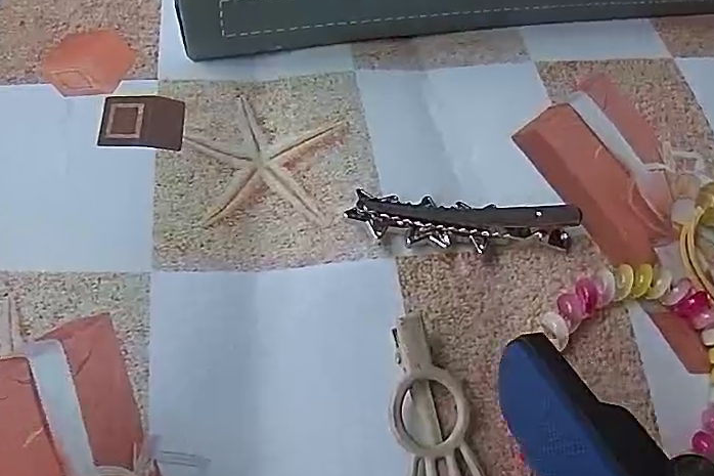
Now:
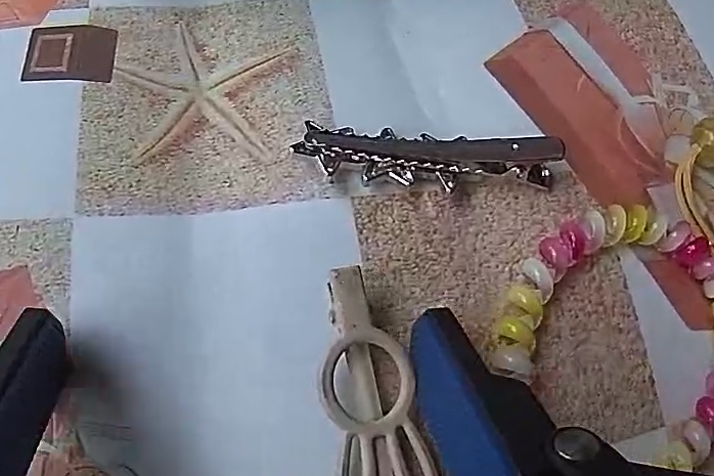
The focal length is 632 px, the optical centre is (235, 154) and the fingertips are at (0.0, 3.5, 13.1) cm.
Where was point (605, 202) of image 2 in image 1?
[616, 261]
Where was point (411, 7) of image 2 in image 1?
[447, 83]
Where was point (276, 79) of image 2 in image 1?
[329, 151]
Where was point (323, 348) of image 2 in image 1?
[393, 385]
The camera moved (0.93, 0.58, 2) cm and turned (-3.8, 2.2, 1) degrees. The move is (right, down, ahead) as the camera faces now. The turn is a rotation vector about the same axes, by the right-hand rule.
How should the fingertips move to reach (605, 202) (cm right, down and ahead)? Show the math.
Match in image 1: (616, 261)
Lens distortion: too large to triangulate
Depth by eye ≈ 13.7 cm
Right of the camera ≈ 9.1 cm
Down from the camera ≈ 1.2 cm
From the fingertips = (right, down, depth) - fingertips = (9.1, 1.2, 13.7) - (0.0, 3.5, 13.1) = (9.1, -2.3, 0.6) cm
Between the fingers? no
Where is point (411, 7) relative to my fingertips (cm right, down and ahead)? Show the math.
Match in image 1: (447, 83)
Lens distortion: too large to triangulate
Depth by eye ≈ 17.3 cm
Right of the camera ≈ 5.0 cm
Down from the camera ≈ -4.2 cm
From the fingertips = (right, down, depth) - fingertips = (5.0, -4.2, 17.3) - (0.0, 3.5, 13.1) = (5.0, -7.7, 4.2) cm
Between the fingers? no
